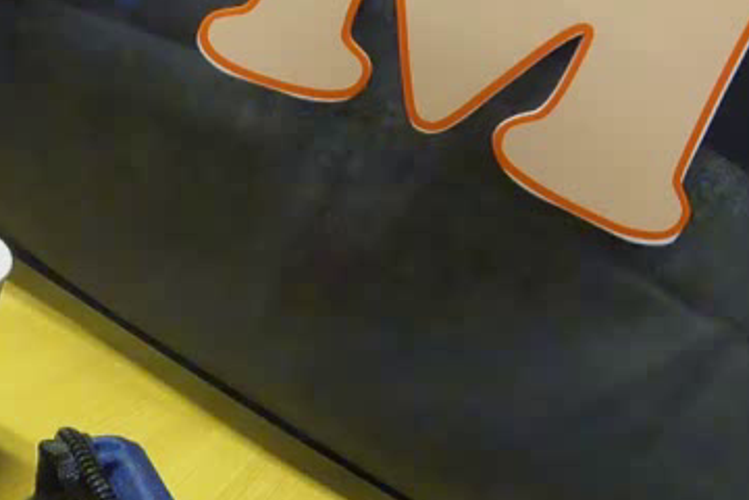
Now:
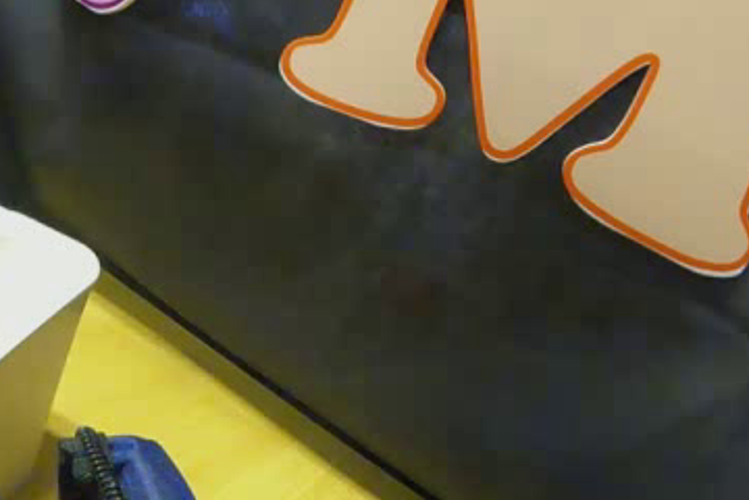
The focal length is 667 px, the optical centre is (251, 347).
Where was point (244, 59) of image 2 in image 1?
[159, 33]
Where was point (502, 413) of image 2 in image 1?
[434, 388]
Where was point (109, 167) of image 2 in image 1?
[14, 151]
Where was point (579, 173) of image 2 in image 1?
[509, 144]
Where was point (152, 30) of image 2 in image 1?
[62, 5]
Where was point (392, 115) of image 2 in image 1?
[315, 87]
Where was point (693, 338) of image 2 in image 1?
[627, 306]
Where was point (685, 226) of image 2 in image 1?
[617, 194]
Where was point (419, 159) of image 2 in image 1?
[343, 131]
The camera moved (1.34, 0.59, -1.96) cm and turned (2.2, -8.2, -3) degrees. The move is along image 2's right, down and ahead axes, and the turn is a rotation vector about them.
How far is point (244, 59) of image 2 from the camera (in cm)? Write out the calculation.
In image 1: (159, 33)
Lens distortion: too large to triangulate
Depth ≈ 49.9 cm
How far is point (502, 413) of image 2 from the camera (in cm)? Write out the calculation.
In image 1: (434, 388)
Lens distortion: too large to triangulate
Depth ≈ 52.9 cm
